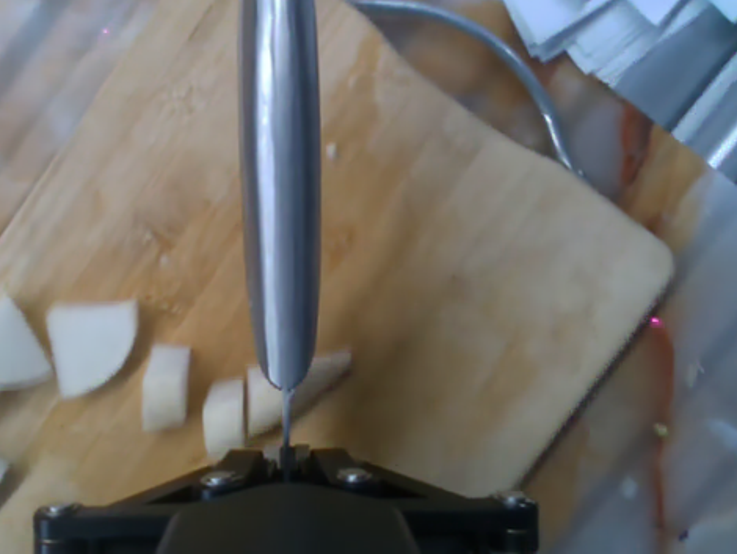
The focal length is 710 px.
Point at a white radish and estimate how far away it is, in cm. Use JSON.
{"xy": [91, 328], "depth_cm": 28.5}
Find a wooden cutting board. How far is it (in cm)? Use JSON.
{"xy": [494, 278], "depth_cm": 29.6}
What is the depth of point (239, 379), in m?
0.295
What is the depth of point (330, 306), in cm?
29.5
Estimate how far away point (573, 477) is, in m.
0.325
